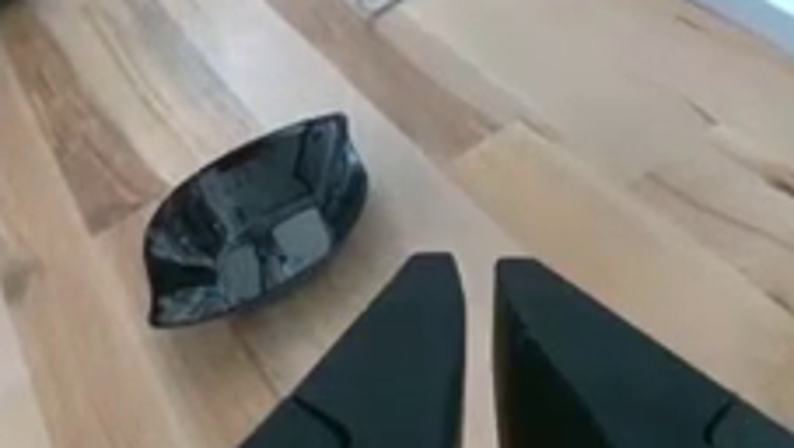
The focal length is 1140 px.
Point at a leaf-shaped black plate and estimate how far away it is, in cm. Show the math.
Position in the image: (253, 222)
Edge pixels: (148, 276), (364, 168)
Span in the image = sqrt((364 - 148)^2 + (276 - 168)^2) = 241 px
Real span ≈ 8.9 cm
Depth = focal length * real span / span in the image = 1140 * 8.9 / 241 = 42.1 cm
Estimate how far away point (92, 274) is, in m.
0.46
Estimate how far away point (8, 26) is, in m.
0.67
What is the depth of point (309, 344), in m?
0.39
